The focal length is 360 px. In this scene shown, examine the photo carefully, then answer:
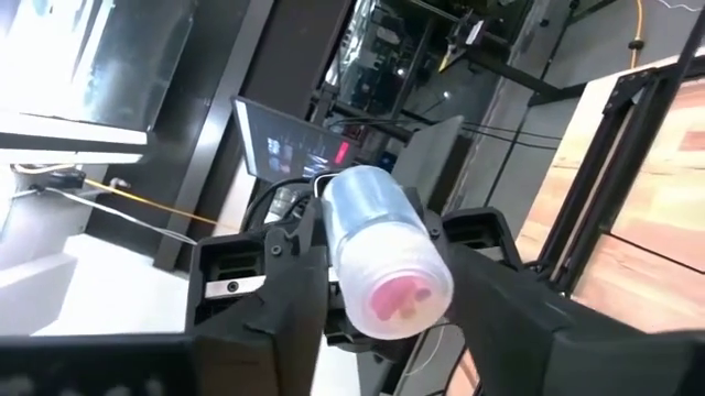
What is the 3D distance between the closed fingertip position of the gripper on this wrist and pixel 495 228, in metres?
0.126

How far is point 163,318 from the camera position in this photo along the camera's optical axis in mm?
3144

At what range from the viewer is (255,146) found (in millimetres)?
1030

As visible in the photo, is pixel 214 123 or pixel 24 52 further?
pixel 214 123

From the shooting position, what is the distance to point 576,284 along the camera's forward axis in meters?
0.481

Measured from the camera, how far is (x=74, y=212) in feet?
9.879

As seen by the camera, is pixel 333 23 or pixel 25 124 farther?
pixel 333 23

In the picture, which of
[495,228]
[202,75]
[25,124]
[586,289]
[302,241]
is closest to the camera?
[302,241]

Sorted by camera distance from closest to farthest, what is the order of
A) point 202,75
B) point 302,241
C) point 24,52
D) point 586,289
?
point 302,241 < point 586,289 < point 24,52 < point 202,75

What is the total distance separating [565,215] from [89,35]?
8.282ft

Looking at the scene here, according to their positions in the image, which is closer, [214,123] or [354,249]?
[354,249]

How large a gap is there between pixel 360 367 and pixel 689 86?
0.955m

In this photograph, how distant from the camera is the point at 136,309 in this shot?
3.118 meters

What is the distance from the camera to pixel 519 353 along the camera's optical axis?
0.224 feet

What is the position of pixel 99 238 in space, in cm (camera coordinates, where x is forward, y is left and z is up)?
(319.9, 235.9, -37.0)

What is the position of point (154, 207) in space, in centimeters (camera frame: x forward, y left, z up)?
(314.4, 182.2, -8.9)

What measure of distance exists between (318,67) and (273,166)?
233.9 cm

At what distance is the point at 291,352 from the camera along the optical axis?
0.220 ft

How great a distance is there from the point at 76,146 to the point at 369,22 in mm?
2605

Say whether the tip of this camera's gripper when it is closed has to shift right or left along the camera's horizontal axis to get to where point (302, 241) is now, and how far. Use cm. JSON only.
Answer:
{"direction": "left", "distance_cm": 4.0}

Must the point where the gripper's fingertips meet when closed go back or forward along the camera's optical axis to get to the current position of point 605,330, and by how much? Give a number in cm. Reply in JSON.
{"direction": "back", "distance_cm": 5.2}

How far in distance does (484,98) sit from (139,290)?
3.739 metres

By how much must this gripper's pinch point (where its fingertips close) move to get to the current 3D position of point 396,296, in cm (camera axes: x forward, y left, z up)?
(-1.5, 0.1, -0.8)

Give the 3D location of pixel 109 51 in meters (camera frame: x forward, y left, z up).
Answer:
(2.246, 1.595, 0.930)

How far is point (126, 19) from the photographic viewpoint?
89.51 inches

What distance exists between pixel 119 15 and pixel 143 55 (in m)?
0.371

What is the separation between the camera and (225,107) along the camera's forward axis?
3.132 meters
